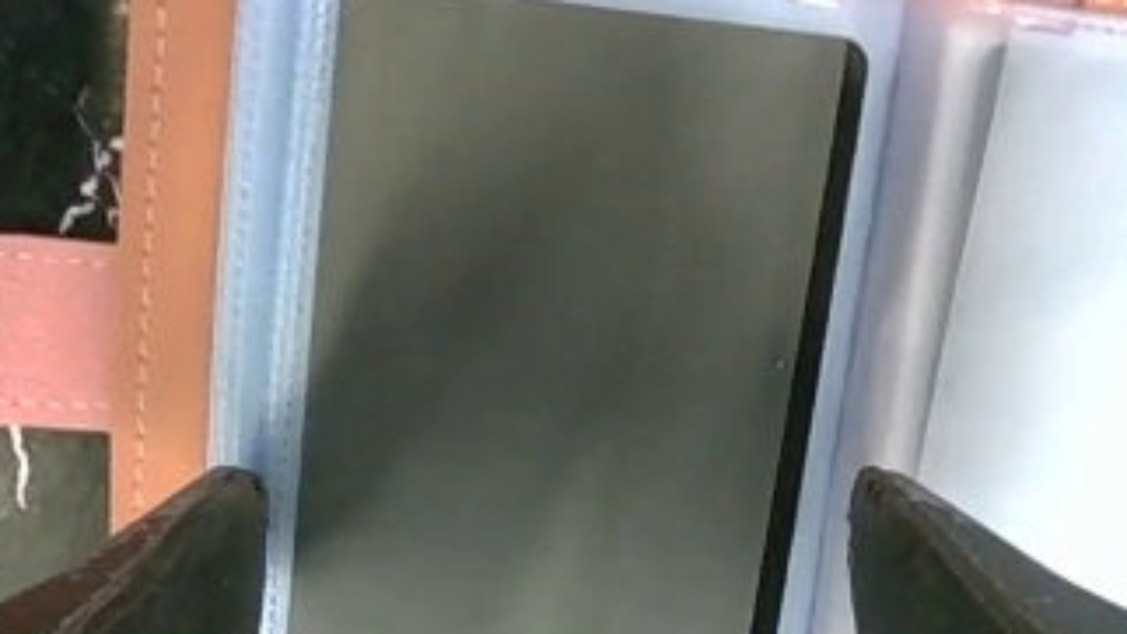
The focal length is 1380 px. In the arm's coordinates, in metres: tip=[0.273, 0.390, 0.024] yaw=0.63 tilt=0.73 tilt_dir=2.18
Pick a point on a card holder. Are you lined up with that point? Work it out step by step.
Card holder: pixel (1111, 271)
Where the gripper would land if it went straight down: (560, 506)
Offset right in the picture ≈ 0.060 m
Offset up in the picture ≈ 0.027 m
Picture right, in the arm's axes = (cos(yaw), sin(yaw)) = (cos(0.63), sin(0.63)) = (0.808, 0.589)
Picture up, in the arm's axes = (-sin(yaw), cos(yaw)) = (-0.589, 0.808)
Move = offset right · picture right + offset up · picture up = 0.060 · (0.808, 0.589) + 0.027 · (-0.589, 0.808) = (0.033, 0.057) m
Goal = tip + move = (0.273, 0.390) + (0.033, 0.057) = (0.306, 0.447) m
Length of the move = √(0.033² + 0.057²) = 0.066 m
Lined up (within 0.02 m)? 0.066 ≥ 0.02, so no
